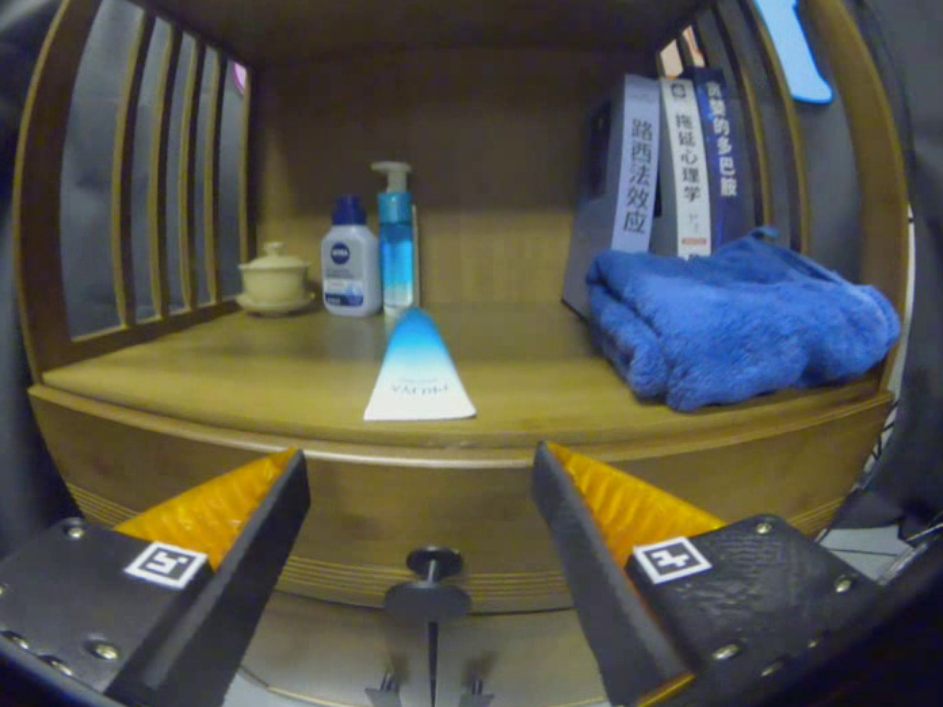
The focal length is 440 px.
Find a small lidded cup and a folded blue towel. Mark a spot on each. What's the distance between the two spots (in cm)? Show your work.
Small lidded cup: pixel (275, 279), depth ≈ 45.6 cm
Folded blue towel: pixel (741, 321), depth ≈ 16.7 cm
Difference across the image ≈ 31.0 cm
Depth difference = 45.6 - 16.7 = 28.9 cm
Distance = sqrt(difference across the image^2 + depth difference^2) = sqrt(31.0^2 + 28.9^2) = 42.4 cm
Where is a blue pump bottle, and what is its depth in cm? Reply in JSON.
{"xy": [394, 236], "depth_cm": 46.3}
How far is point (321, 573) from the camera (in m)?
0.171
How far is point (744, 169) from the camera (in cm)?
30.3
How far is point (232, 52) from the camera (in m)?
0.444
